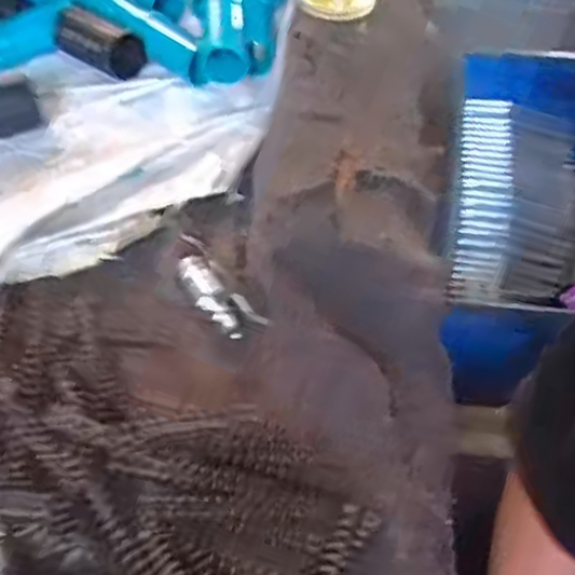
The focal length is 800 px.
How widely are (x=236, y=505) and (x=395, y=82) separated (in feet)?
1.021

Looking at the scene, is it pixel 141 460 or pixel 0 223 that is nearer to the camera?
pixel 141 460

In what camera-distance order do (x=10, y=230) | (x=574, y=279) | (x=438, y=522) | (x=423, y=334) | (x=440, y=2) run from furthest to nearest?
1. (x=440, y=2)
2. (x=574, y=279)
3. (x=10, y=230)
4. (x=423, y=334)
5. (x=438, y=522)

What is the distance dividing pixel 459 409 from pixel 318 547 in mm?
92

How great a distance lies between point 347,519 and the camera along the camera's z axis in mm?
348

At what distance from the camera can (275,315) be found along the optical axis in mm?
422

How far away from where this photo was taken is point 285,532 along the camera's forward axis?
0.350 metres

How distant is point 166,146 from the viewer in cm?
53.5

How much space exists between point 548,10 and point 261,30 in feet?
5.670

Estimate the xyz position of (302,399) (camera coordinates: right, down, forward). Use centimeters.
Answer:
(0.8, 5.5, 38.9)

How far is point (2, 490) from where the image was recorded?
0.357m

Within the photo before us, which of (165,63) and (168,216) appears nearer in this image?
(168,216)

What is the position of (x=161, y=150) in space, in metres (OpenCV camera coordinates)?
(-0.078, -0.086, 0.534)

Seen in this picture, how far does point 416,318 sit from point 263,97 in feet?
0.813

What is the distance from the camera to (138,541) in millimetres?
347

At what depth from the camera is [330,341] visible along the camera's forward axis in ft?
1.331

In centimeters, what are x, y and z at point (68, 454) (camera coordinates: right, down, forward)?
(-9.6, 7.5, 36.7)

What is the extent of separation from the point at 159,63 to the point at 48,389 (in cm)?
29.6

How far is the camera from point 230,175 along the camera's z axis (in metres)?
0.505

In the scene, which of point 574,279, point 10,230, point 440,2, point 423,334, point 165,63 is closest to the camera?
point 423,334

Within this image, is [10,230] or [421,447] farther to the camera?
[10,230]

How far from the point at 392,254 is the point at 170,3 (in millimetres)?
331

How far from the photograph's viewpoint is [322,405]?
38.5 centimetres
